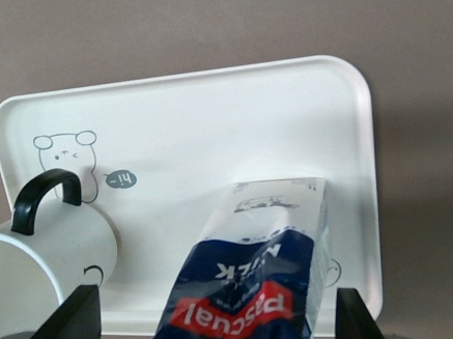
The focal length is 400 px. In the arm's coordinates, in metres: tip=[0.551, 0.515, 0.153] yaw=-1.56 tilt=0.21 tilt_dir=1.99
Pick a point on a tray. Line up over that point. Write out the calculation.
Tray: pixel (154, 147)
Going straight down, the gripper lands at: (221, 297)
Error right in the image ≈ -0.094 m
Error up in the image ≈ 0.031 m
Image right, in the arm's axes = (cos(yaw), sin(yaw)) = (cos(-1.56), sin(-1.56)) = (0.011, -1.000)
Image up, in the arm's axes = (-sin(yaw), cos(yaw)) = (1.000, 0.011)
Move = error right × image right + error up × image up = -0.094 × (0.011, -1.000) + 0.031 × (1.000, 0.011) = (0.030, 0.094) m
Target = tip + move = (0.551, 0.515) + (0.030, 0.094) = (0.581, 0.609) m
Length of the move = √(0.030² + 0.094²) = 0.099 m
Already lined up (within 0.02 m)? 0.099 ≥ 0.02, so no
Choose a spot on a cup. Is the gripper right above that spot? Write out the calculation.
Cup: pixel (7, 275)
Going straight down, the gripper lands at: (221, 297)
Error right in the image ≈ -0.211 m
Error up in the image ≈ -0.071 m (measured in the arm's xy plane; from this camera angle, the point appears above the landing spot)
Image right, in the arm's axes = (cos(yaw), sin(yaw)) = (cos(-1.56), sin(-1.56)) = (0.011, -1.000)
Image up, in the arm's axes = (-sin(yaw), cos(yaw)) = (1.000, 0.011)
Move = error right × image right + error up × image up = -0.211 × (0.011, -1.000) + (-0.071) × (1.000, 0.011) = (-0.073, 0.210) m
Target = tip + move = (0.551, 0.515) + (-0.073, 0.210) = (0.478, 0.725) m
Length of the move = √((-0.073)² + 0.210²) = 0.222 m
Lined up (within 0.02 m)? 0.222 ≥ 0.02, so no
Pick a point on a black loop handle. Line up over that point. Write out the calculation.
Black loop handle: pixel (28, 201)
Going straight down, the gripper lands at: (221, 297)
Error right in the image ≈ -0.156 m
Error up in the image ≈ 0.006 m
Image right, in the arm's axes = (cos(yaw), sin(yaw)) = (cos(-1.56), sin(-1.56)) = (0.011, -1.000)
Image up, in the arm's axes = (-sin(yaw), cos(yaw)) = (1.000, 0.011)
Move = error right × image right + error up × image up = -0.156 × (0.011, -1.000) + 0.006 × (1.000, 0.011) = (0.004, 0.156) m
Target = tip + move = (0.551, 0.515) + (0.004, 0.156) = (0.555, 0.671) m
Length of the move = √(0.004² + 0.156²) = 0.156 m
Already lined up (within 0.02 m)? 0.156 ≥ 0.02, so no
